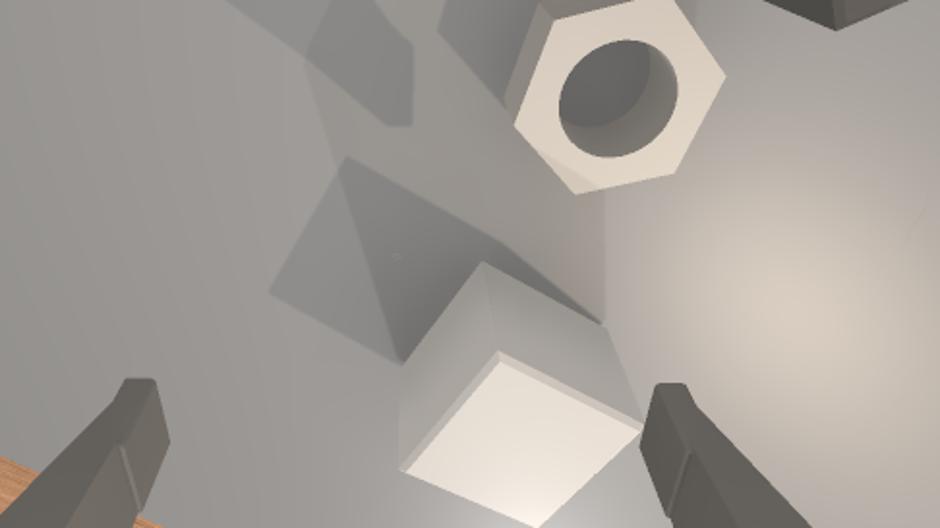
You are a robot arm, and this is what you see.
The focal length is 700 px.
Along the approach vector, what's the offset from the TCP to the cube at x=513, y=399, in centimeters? Roughly 2.0 centimeters
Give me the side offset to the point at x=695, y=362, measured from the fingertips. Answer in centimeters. Right by 8.7 centimeters
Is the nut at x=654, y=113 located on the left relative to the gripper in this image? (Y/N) N
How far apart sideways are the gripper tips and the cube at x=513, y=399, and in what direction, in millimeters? Right by 25 millimeters
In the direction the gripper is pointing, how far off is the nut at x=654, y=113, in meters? Roughly 0.052 meters
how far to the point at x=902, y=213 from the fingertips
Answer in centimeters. Roughly 14.6 centimeters
